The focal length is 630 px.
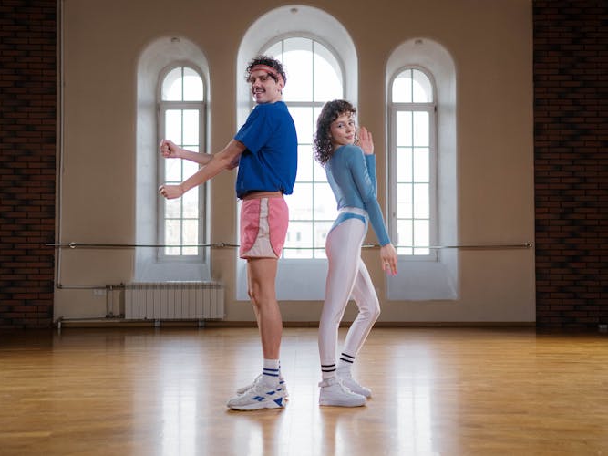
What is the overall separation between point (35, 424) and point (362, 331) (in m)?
1.47

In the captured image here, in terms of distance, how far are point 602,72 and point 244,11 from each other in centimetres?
366

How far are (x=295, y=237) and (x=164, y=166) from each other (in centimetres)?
164

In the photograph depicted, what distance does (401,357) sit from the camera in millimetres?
4319

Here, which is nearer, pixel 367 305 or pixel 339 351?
pixel 367 305

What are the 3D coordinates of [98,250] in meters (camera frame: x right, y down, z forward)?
(-2.02, 0.22, 6.21)

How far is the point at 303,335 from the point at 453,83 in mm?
3071

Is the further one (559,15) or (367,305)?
(559,15)

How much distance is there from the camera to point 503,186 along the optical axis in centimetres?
639

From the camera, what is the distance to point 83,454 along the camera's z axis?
2110 millimetres

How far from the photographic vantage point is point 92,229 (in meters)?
6.22

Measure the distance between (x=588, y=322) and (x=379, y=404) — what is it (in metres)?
4.27

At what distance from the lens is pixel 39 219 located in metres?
6.16

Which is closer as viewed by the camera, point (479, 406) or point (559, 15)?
point (479, 406)

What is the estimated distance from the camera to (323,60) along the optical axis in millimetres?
7207

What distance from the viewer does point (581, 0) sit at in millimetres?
6461

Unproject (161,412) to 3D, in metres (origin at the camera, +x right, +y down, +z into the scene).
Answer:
(-0.62, 0.80, 2.73)

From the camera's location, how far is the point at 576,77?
6410mm

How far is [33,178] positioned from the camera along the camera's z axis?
20.2 ft

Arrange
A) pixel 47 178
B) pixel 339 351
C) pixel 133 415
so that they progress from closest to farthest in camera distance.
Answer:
pixel 133 415 < pixel 339 351 < pixel 47 178

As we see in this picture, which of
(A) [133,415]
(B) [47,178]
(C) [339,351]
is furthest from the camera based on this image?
(B) [47,178]

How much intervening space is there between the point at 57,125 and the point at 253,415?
15.0 feet

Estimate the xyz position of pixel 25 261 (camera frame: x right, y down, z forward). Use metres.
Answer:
(-2.72, 0.32, 6.14)
